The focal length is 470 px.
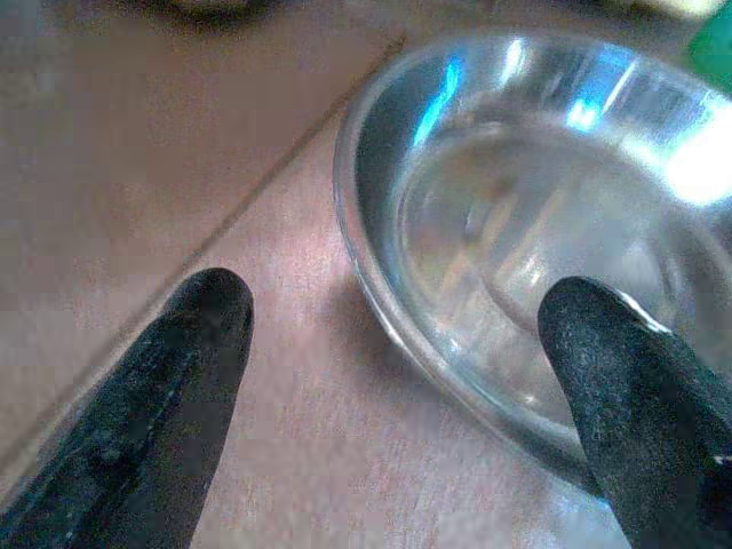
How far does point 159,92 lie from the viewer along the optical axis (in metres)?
0.16

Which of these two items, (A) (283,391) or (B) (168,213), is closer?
(A) (283,391)

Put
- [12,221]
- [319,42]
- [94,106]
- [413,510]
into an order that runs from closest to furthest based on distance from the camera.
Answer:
1. [413,510]
2. [12,221]
3. [94,106]
4. [319,42]

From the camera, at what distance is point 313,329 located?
124 millimetres

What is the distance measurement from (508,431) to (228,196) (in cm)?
10.4

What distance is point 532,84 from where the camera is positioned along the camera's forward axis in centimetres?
16.7

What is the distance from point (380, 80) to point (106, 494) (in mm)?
129

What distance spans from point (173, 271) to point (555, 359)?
0.329 feet

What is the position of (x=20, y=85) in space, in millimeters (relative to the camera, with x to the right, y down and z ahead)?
(-118, -65, 154)

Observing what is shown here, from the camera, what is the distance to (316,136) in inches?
6.36

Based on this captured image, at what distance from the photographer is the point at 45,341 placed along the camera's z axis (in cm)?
11.3

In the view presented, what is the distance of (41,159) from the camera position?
140 mm

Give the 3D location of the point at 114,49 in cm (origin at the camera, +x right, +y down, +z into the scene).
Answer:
(-9.5, -8.4, 17.0)

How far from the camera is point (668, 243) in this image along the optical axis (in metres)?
0.16

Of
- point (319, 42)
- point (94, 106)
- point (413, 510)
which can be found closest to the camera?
point (413, 510)

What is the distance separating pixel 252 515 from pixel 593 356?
0.255 feet

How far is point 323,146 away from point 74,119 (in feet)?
0.27

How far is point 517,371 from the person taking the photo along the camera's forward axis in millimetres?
125

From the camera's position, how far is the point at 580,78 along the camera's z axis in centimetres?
16.7

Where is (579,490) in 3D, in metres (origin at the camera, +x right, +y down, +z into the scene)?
(0.041, 0.042, 0.089)

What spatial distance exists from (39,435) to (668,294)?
0.18 metres
